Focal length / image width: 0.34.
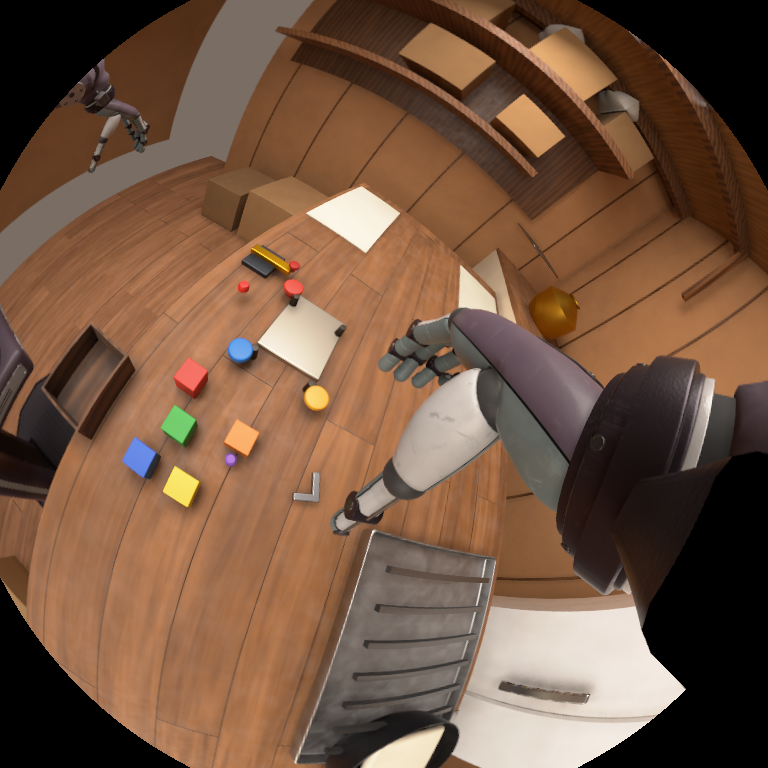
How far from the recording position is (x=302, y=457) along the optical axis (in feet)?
1.45

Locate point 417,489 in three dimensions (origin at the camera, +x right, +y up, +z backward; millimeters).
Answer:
(14, -43, -100)

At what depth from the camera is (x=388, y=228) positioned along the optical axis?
39.85 inches

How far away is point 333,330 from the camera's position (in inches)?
23.49

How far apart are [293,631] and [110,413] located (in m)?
0.48

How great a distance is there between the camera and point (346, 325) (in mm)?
632

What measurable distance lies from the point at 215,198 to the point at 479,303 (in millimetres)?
1978

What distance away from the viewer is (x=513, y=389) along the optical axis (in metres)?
0.07

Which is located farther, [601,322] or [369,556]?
[601,322]

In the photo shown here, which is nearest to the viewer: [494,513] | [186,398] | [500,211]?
[186,398]

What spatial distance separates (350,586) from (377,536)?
117mm

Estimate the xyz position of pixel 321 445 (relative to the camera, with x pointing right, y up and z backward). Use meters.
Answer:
(-0.118, -0.116, -0.472)

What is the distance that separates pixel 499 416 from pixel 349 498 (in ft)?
0.32

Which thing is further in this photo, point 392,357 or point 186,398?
point 186,398

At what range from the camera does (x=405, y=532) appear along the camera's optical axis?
490 mm

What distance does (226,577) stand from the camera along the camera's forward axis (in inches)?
10.73

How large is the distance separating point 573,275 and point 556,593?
2.36 metres

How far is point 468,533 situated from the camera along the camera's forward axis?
585 mm

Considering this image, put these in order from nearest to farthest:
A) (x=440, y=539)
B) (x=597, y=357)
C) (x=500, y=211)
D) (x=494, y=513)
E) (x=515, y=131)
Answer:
(x=440, y=539)
(x=494, y=513)
(x=515, y=131)
(x=597, y=357)
(x=500, y=211)

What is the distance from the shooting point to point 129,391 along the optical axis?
0.943 feet

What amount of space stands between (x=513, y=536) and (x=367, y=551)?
1221mm

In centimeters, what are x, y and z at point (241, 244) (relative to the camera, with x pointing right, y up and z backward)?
(-106.1, 103.8, -153.2)

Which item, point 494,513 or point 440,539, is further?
point 494,513
